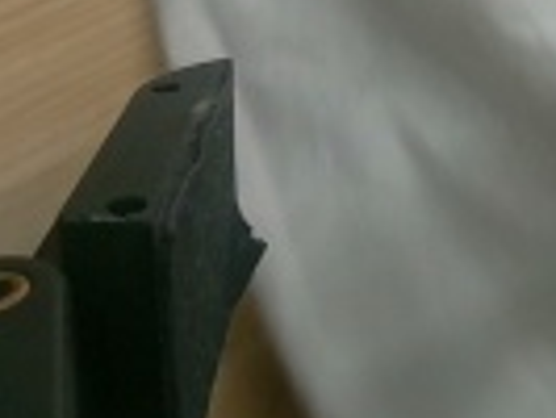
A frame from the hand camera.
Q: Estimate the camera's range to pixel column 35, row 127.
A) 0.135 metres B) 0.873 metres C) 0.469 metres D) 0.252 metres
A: A
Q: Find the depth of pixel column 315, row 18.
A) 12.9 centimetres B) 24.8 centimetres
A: A
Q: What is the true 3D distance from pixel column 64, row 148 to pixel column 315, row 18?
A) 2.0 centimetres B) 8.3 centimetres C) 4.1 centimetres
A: C
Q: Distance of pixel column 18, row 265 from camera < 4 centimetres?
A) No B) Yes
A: A
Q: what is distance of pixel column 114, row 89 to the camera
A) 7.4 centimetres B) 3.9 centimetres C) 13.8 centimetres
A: C
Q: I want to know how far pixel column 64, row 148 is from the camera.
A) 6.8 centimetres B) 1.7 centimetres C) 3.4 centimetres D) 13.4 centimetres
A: D
